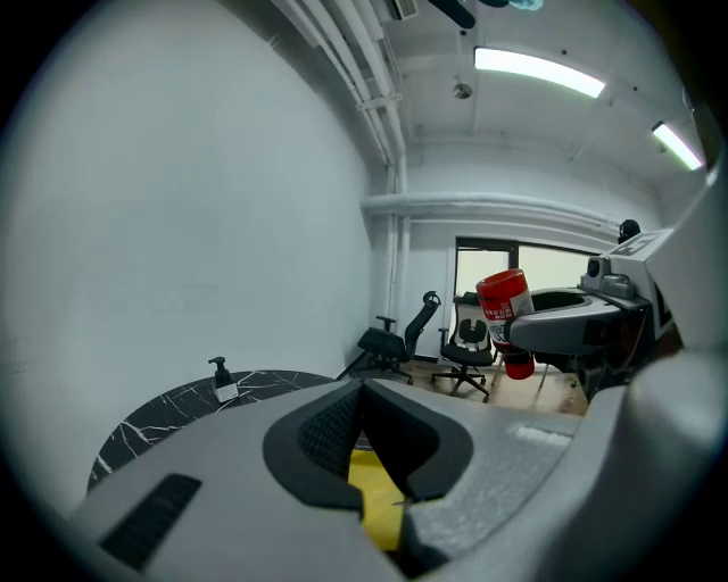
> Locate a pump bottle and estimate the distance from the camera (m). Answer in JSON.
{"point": [217, 379], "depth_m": 0.40}
